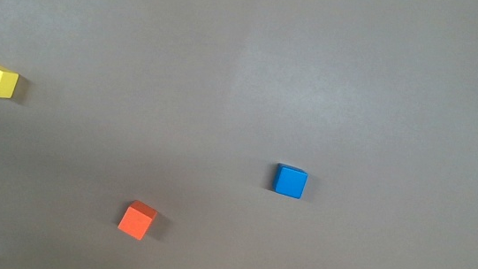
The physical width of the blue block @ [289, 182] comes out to 5.4cm.
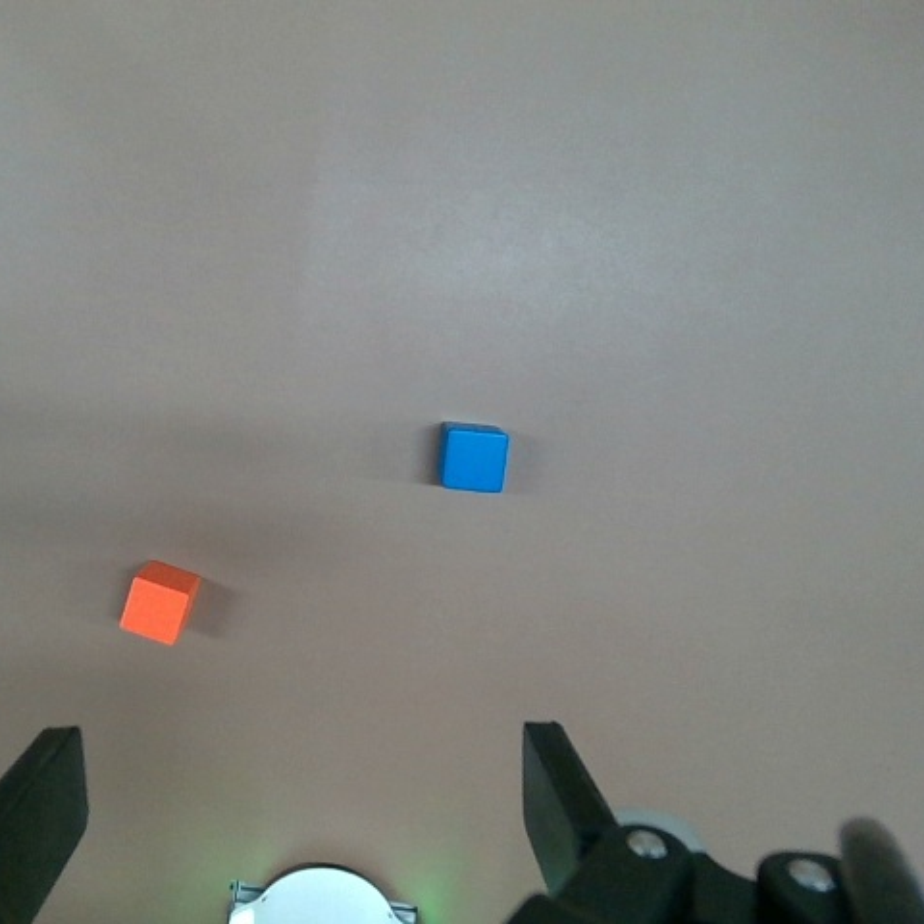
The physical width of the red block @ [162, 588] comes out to 5.2cm.
